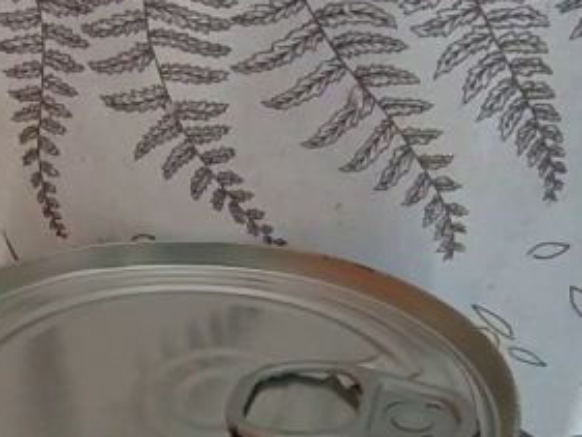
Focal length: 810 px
Guess how far the spot at [496, 216] is from the lens. Use centimeters. Answer in JSON.
Answer:
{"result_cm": 15.0}
What's the length of the vector from the spot at [230, 11] to the spot at [141, 228]? Use centimeters. Answer in JSON.
Answer:
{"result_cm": 4.2}
Is the spot at [141, 228] at less than 20 cm from the camera? Answer in JSON.
Answer:
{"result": true}
From the camera, how far is the spot at [237, 110]? Use centimeters. Answer in JSON.
Answer:
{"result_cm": 14.2}
Range to the spot at [65, 266]? Use centimeters. Answer in JSON.
Answer:
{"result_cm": 14.4}
So how far away from us is the spot at [284, 30] in this picture? Use centimeters. Answer in JSON.
Answer:
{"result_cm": 13.8}
